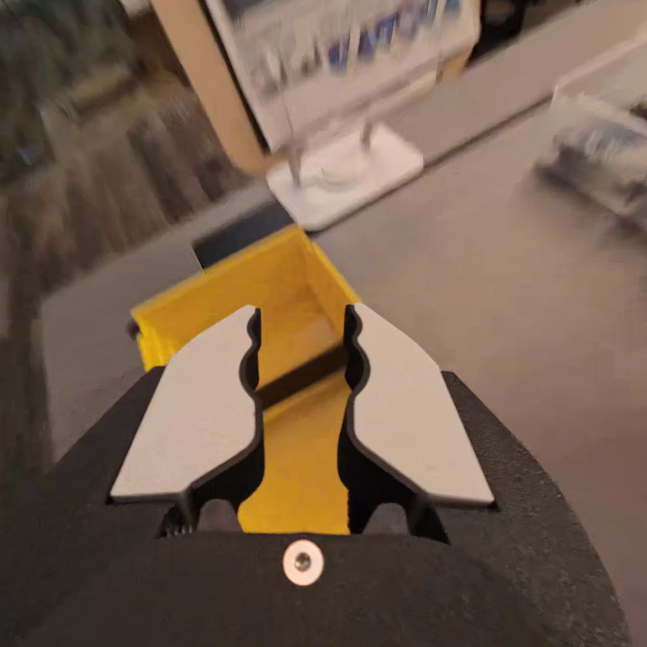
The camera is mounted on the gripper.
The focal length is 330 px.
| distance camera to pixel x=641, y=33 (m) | 0.59 |
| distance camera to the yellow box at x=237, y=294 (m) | 0.40 |
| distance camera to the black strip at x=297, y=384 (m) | 0.36 |
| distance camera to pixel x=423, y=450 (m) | 0.07 |
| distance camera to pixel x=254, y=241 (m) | 0.52 |
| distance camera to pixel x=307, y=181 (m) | 0.56 |
